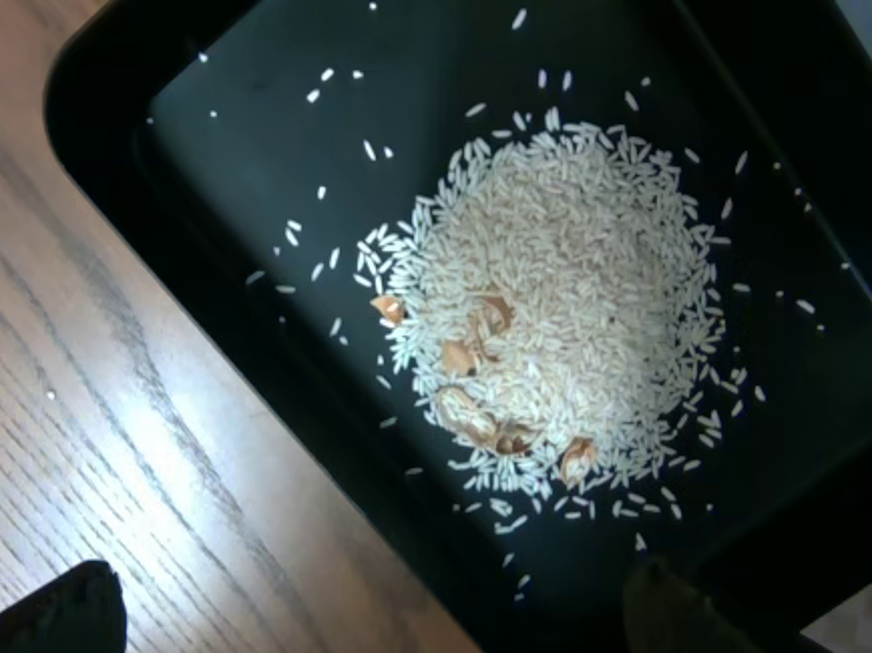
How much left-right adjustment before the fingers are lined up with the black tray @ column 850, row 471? 17.3 centimetres right, approximately.
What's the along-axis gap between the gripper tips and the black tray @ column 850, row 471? 12.2 centimetres or so.
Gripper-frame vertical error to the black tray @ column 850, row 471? Move the gripper 6.5 centimetres down.
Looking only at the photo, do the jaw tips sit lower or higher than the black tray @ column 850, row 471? The jaw tips are lower in the photo.
